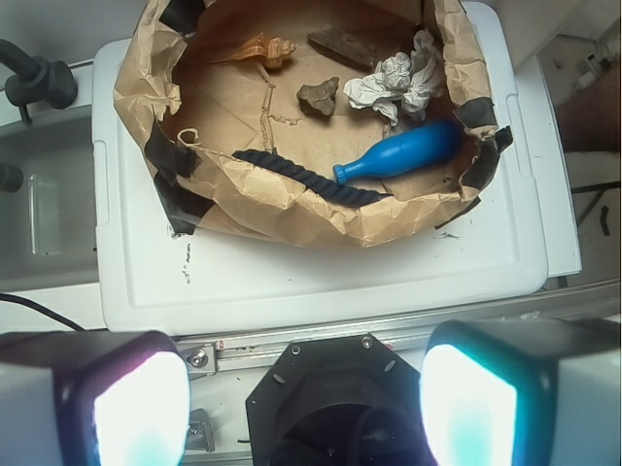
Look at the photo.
Operator: Depth of the point at (x=342, y=266) from the viewer? A rough figure will do. Use a full sentence.
Robot: Along the camera's viewing axis, the point at (x=342, y=266) is 293 millimetres out.
Operator: distance from the point at (x=477, y=250) to the point at (x=85, y=99)? A rough figure will do. Use a full sentence.
Robot: A straight line from the point at (x=477, y=250) to the point at (x=85, y=99) would be 428 millimetres long.
Operator: What depth does the camera see the point at (x=591, y=226) at? A rough figure will do. Use a full sentence.
Robot: The picture puts the point at (x=591, y=226) at a depth of 311 millimetres.
Operator: Give the 3D distance separating the point at (x=257, y=299) and the point at (x=305, y=81). A rough figure will do. Use a full sentence.
Robot: The point at (x=305, y=81) lies at a distance from the point at (x=257, y=299) of about 213 millimetres.
Operator: Tell me how far it is between the point at (x=444, y=251) and the point at (x=342, y=266). A rough figure will do. Use a full sentence.
Robot: distance from the point at (x=444, y=251) to the point at (x=342, y=266) is roughly 96 millimetres
